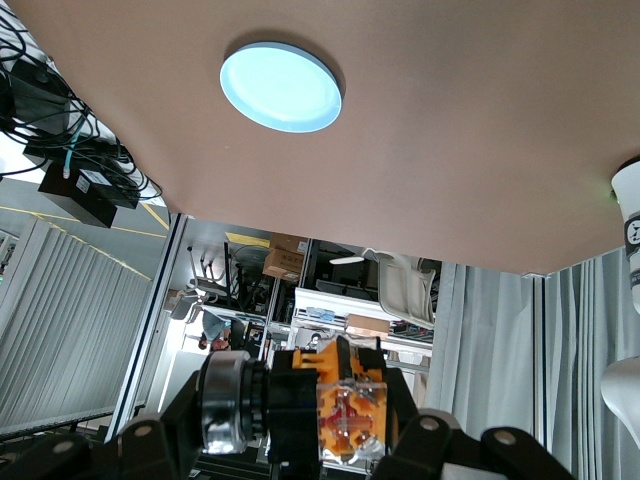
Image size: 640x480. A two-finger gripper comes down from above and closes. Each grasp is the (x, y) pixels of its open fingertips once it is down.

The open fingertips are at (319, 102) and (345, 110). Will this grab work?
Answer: Yes

